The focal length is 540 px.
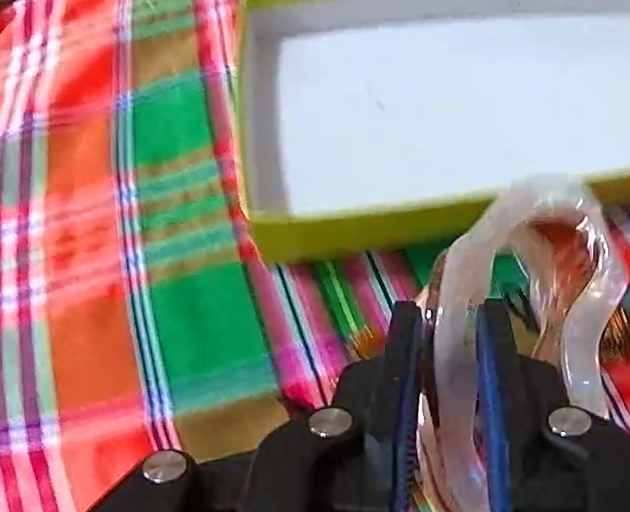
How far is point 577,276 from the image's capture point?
0.121 m

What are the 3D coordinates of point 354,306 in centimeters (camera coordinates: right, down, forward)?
(1.5, 2.0, 21.4)

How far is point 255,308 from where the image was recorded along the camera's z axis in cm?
21.7

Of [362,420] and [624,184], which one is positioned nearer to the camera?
[362,420]

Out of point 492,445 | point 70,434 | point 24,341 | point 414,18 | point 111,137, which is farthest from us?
point 414,18

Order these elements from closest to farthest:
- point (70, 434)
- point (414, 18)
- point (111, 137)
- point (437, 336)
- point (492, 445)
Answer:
point (492, 445), point (437, 336), point (70, 434), point (111, 137), point (414, 18)

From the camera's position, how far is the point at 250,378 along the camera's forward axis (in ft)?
0.665

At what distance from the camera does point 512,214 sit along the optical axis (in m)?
0.122

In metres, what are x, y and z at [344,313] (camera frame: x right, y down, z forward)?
(0.011, 0.022, 0.213)

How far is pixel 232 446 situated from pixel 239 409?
14 millimetres

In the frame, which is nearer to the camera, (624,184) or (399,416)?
(399,416)

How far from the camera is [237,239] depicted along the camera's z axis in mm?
233

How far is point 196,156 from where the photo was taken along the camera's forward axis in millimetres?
256

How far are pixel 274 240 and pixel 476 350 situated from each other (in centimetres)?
11.2

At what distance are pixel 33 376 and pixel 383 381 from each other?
177 millimetres

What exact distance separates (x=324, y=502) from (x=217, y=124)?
22.0 centimetres

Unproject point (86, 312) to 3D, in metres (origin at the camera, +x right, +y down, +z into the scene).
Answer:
(-0.100, 0.027, 0.221)

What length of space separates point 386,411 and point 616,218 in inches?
7.23

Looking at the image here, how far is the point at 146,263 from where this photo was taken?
0.230 metres

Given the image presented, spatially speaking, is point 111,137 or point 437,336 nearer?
point 437,336

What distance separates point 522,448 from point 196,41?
287 millimetres

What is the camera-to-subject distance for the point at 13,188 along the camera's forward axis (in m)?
0.254

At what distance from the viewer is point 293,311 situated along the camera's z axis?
21.5 cm
